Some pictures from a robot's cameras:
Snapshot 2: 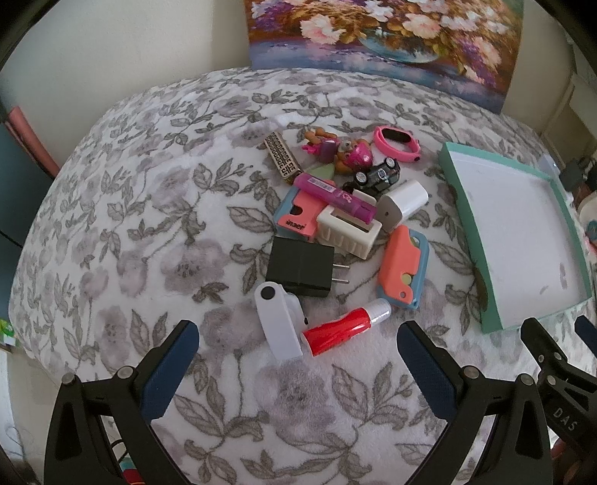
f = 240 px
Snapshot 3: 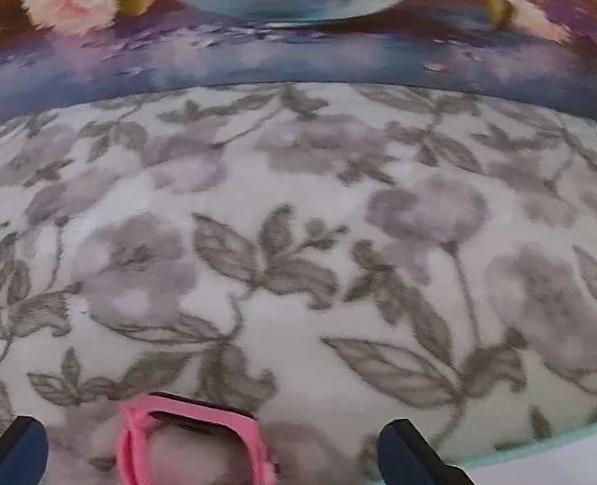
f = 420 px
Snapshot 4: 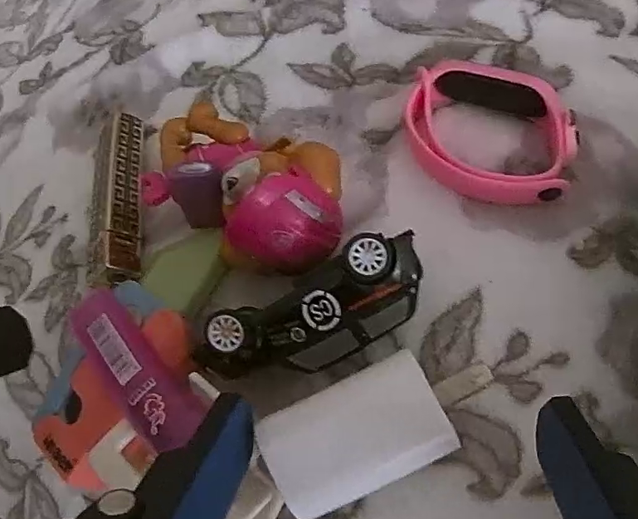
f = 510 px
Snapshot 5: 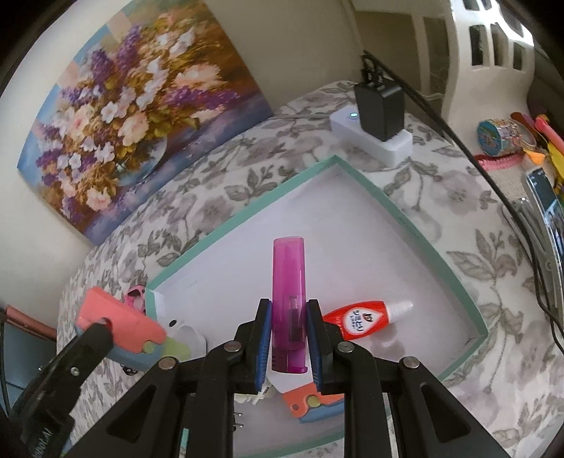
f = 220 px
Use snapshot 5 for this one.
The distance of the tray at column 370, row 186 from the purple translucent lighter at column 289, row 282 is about 0.13 m.
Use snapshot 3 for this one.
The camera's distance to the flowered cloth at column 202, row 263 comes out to 0.20 m.
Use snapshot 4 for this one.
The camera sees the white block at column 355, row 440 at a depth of 0.11 m.
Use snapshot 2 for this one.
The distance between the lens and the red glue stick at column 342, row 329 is 0.16 m.
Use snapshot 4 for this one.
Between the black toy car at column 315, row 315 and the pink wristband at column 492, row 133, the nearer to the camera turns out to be the black toy car.
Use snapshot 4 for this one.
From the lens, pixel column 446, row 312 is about 0.15 m away.
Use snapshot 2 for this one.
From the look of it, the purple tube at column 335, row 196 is 0.20 m from the camera.
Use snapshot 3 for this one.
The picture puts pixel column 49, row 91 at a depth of 0.29 m.
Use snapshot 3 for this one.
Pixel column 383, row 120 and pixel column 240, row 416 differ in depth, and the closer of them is pixel column 240, row 416.
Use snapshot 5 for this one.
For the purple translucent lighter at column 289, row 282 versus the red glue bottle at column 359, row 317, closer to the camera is the purple translucent lighter.
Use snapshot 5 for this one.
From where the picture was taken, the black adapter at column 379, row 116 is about 0.18 m away.
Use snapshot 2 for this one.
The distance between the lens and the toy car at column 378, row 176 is 0.22 m.
